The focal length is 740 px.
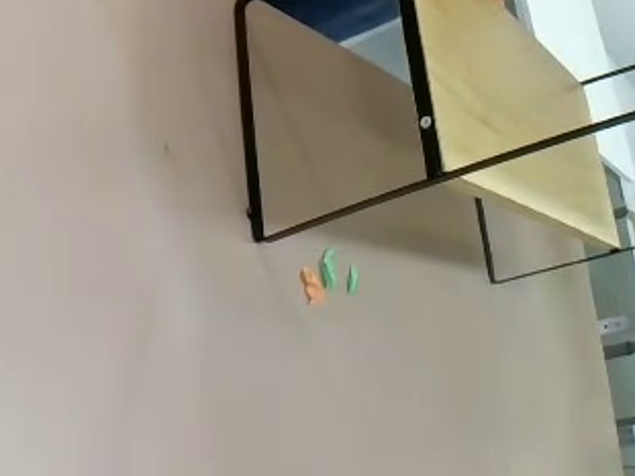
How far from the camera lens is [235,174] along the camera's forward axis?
551 mm

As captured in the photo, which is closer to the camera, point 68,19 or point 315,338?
point 68,19

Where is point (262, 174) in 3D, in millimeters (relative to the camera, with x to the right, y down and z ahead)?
(-44, -50, 574)

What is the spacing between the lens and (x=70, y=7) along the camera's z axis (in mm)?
461

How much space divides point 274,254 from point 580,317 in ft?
2.41

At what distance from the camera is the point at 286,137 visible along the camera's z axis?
24.20 inches

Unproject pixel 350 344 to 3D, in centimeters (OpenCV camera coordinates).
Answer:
(2.6, 8.6, 59.7)

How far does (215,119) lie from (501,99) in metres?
0.22

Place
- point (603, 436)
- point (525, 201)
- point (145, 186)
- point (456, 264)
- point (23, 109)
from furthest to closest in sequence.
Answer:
1. point (603, 436)
2. point (456, 264)
3. point (525, 201)
4. point (145, 186)
5. point (23, 109)

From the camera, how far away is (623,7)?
7.085ft

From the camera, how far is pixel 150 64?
50.8 centimetres

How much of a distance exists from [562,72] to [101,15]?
0.47m

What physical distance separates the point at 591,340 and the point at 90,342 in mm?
952

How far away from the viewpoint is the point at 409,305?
0.69m

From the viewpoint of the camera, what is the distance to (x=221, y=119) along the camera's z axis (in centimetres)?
55.3

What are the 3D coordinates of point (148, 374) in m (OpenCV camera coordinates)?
(-0.103, 0.078, 0.427)

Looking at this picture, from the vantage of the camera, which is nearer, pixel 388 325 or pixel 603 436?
pixel 388 325

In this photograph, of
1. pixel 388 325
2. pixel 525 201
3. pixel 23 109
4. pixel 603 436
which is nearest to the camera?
pixel 23 109

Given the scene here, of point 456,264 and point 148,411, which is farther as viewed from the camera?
point 456,264

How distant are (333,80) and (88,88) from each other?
11.79 inches

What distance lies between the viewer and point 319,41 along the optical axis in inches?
27.78

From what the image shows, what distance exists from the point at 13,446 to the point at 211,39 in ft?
1.15

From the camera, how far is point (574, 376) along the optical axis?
1.02 metres
